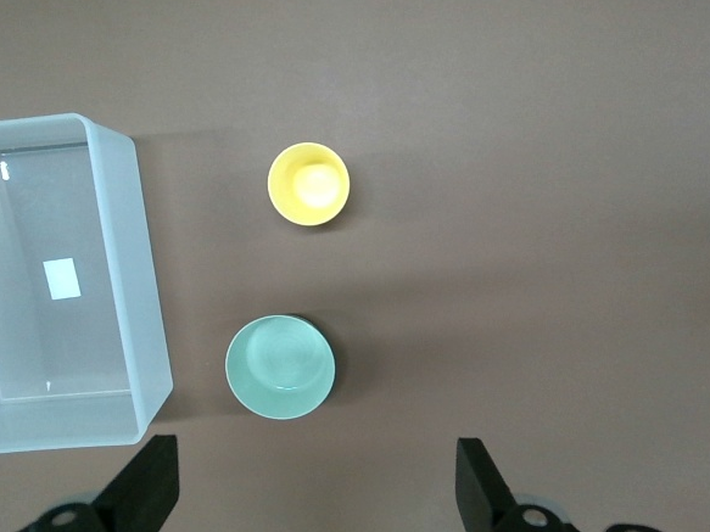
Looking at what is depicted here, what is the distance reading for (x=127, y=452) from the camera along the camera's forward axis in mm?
584

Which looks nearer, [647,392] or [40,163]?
[40,163]

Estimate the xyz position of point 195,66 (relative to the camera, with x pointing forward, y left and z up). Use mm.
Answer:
(502, 171, 214)

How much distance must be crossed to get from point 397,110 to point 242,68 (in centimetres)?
17.1

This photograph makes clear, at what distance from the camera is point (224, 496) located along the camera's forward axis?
1.945 ft

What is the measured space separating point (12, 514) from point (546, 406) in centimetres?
69.0

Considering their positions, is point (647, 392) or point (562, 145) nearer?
point (562, 145)

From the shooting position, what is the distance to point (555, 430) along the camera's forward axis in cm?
56.8

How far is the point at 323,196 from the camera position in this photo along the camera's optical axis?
0.521m

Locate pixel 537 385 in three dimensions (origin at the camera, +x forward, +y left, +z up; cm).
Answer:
(55.8, -21.6, -14.1)

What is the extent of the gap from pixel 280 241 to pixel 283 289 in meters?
0.055

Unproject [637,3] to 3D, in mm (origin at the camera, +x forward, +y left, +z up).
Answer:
(483, -289, 270)

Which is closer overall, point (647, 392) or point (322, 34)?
point (322, 34)

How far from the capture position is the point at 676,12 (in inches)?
19.07

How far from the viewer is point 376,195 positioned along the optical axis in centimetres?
52.3

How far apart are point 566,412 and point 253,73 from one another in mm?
528

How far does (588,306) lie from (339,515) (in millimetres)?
399

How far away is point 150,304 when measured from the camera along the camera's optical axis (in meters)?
0.518

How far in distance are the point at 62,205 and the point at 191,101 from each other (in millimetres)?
191

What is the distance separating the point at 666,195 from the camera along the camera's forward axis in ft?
1.695

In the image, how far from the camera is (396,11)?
0.489m
